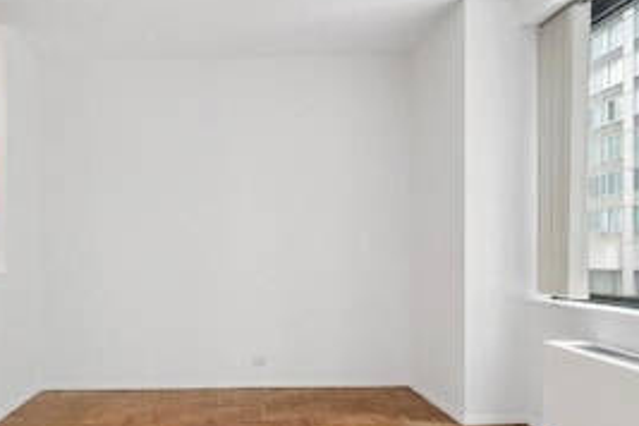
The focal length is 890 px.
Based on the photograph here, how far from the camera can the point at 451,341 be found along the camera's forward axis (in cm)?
661

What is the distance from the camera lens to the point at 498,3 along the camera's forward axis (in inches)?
250

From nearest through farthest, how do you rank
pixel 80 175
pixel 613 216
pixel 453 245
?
pixel 613 216
pixel 453 245
pixel 80 175

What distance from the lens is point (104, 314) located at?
7.77 m

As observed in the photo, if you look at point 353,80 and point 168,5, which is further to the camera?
point 353,80

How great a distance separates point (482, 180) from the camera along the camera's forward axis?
6.28 m

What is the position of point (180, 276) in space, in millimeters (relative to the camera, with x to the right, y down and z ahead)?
(-1259, 573, 7882)

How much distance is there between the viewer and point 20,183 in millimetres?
6951

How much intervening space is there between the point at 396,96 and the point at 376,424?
10.4ft

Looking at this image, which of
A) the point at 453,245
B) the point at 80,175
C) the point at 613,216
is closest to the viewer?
the point at 613,216

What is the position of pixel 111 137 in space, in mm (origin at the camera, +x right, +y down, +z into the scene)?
(-1878, -678, 7838)

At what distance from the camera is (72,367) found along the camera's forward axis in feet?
25.2

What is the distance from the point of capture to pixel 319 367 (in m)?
7.96

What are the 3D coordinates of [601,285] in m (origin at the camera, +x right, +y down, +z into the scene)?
(1.67, 0.45, 5.59)

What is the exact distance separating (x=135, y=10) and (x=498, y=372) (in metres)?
3.59

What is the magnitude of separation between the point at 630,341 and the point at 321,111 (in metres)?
3.96

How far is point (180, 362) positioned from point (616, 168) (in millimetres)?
4105

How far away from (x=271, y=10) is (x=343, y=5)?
0.51 meters

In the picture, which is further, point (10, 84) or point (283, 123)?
point (283, 123)

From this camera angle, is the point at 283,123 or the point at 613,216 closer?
the point at 613,216

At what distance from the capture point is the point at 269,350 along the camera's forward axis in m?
7.93

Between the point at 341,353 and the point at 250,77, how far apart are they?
8.52ft

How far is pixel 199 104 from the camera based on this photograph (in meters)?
7.96
